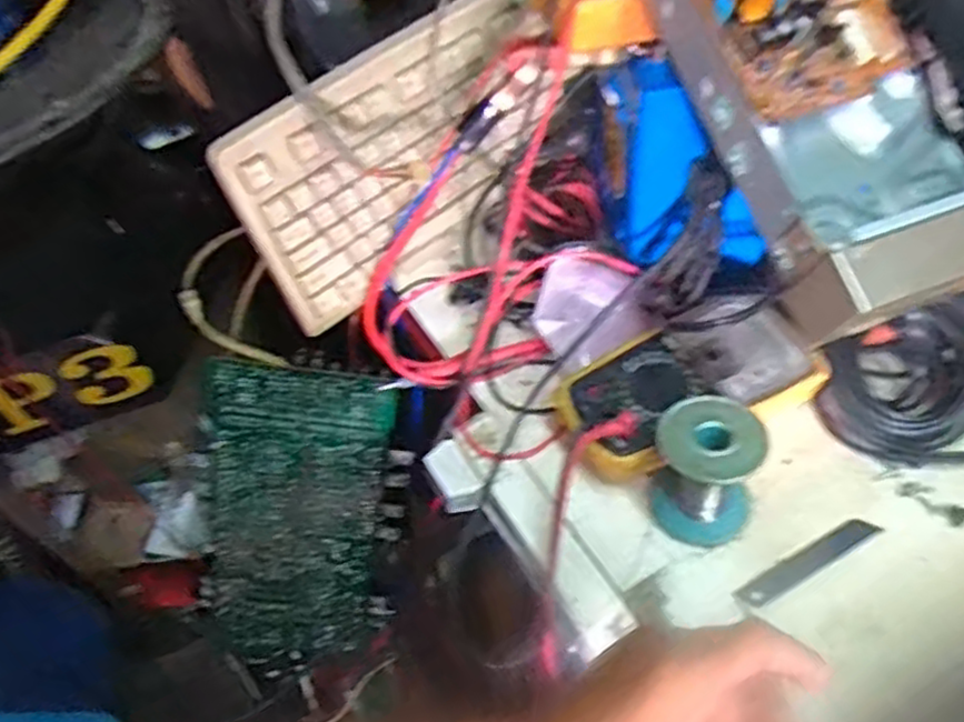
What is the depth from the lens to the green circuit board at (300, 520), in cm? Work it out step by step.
Opposite edges: (300, 370), (286, 678)
Actual size across the view ≈ 30.3 cm
Size in pixels = √((300 - 286)² + (678 - 370)²) = 308 px
Focal length ≈ 770 px
Depth = focal length × actual size / size in pixels = 770 × 30.3 / 308 = 75.8 cm
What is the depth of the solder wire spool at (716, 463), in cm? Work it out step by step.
Opposite edges: (708, 395), (708, 548)
Actual size across the view ≈ 9.1 cm
Size in pixels = 548 - 395 = 153 px
Depth = focal length × actual size / size in pixels = 770 × 9.1 / 153 = 45.8 cm
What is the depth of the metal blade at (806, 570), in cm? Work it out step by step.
Opposite edges: (742, 604), (868, 523)
Actual size across the view ≈ 9.0 cm
Size in pixels = √((868 - 742)² + (604 - 523)²) = 150 px
Depth = focal length × actual size / size in pixels = 770 × 9.0 / 150 = 46.2 cm
